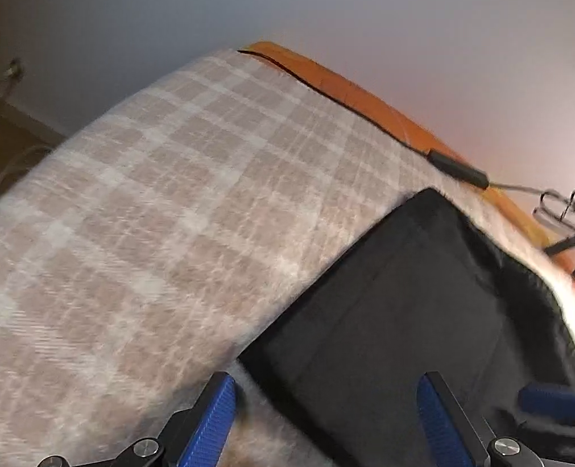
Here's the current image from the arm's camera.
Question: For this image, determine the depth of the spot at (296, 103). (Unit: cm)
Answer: 28.7 cm

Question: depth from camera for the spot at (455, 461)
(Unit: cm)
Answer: 6.6 cm

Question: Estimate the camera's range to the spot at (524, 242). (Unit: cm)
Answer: 34.1 cm

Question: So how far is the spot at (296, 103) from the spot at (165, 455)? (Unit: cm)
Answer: 27.5 cm

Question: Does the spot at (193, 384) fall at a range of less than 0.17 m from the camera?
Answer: yep

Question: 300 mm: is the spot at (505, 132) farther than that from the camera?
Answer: yep

